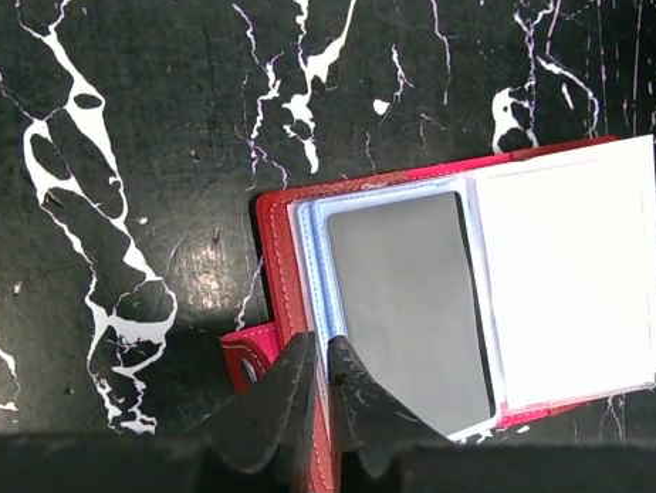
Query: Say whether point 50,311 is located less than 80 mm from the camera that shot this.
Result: no
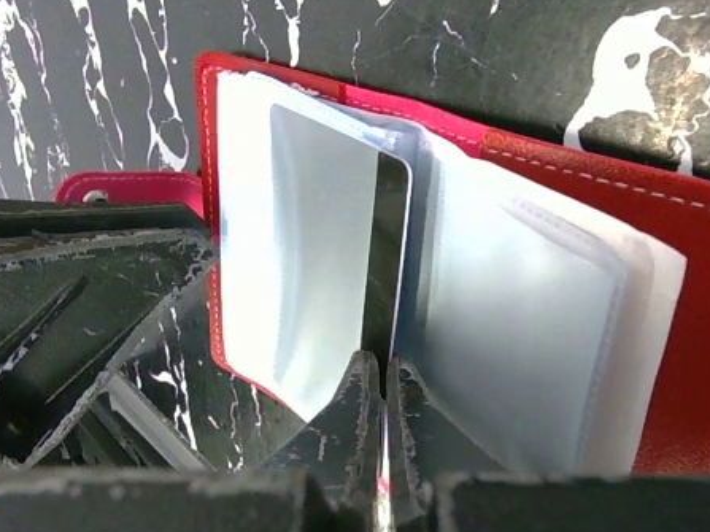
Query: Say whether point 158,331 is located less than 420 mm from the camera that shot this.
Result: yes
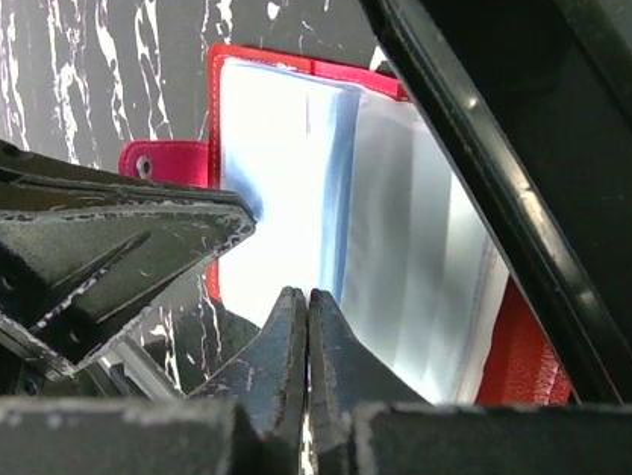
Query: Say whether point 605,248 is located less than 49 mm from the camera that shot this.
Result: no
